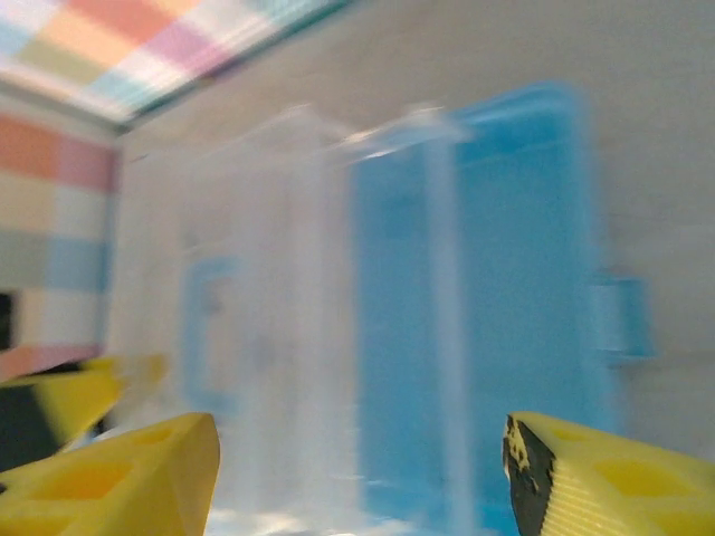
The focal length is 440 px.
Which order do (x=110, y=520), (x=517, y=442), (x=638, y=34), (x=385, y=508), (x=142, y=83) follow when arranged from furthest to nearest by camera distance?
(x=142, y=83) > (x=385, y=508) > (x=638, y=34) > (x=517, y=442) > (x=110, y=520)

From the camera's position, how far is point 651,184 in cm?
26.5

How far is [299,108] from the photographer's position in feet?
1.542

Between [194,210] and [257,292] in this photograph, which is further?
[194,210]

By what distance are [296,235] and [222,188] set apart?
0.151 meters

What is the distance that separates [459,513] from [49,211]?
735 millimetres

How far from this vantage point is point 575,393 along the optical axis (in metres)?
0.278

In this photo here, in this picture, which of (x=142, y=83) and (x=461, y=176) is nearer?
(x=461, y=176)

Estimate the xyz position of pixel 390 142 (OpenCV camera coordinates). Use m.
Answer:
(0.034, -0.113, 0.388)

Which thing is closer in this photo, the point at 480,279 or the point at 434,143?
the point at 480,279

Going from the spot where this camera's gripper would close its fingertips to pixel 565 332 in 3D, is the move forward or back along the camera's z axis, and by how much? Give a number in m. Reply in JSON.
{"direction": "forward", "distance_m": 0.193}

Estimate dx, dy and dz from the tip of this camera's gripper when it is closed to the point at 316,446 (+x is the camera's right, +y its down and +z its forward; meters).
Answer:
(-0.034, 0.129, 0.313)

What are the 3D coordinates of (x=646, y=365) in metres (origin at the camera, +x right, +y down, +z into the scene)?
(0.174, 0.057, 0.258)

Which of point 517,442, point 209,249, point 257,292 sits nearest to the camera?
point 517,442

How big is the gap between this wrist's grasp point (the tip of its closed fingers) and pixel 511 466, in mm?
32

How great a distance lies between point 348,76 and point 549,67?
194mm

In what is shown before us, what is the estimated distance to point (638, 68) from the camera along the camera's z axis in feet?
0.907

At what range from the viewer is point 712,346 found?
0.240m

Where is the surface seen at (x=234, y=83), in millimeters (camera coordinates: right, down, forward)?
(-149, -235, 551)

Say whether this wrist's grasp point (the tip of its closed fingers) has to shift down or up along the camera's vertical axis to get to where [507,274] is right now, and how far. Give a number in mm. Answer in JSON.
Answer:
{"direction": "up", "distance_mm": 32}

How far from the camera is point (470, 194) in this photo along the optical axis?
0.335 metres

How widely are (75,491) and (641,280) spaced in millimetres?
294

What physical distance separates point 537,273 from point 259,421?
31.5 cm

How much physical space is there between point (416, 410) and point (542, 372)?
104 mm

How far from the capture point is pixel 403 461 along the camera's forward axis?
13.73 inches

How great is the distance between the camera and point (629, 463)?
6.9cm

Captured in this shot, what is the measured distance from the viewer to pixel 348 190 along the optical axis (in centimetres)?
41.3
